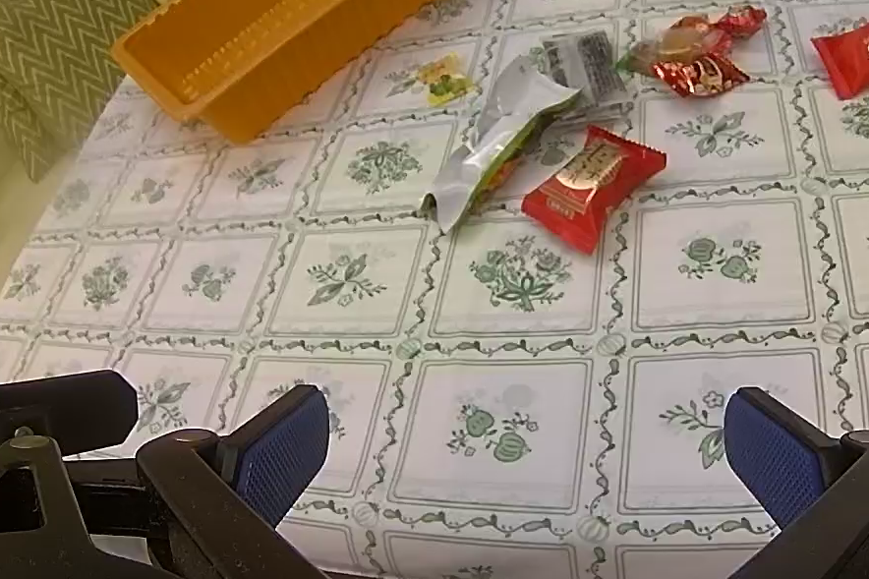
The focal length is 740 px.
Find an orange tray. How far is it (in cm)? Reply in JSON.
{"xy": [236, 9], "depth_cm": 62.0}
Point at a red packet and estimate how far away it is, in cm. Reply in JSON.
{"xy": [575, 203], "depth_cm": 36.3}
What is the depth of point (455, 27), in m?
0.544
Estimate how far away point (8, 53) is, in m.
1.116
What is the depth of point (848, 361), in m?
0.292
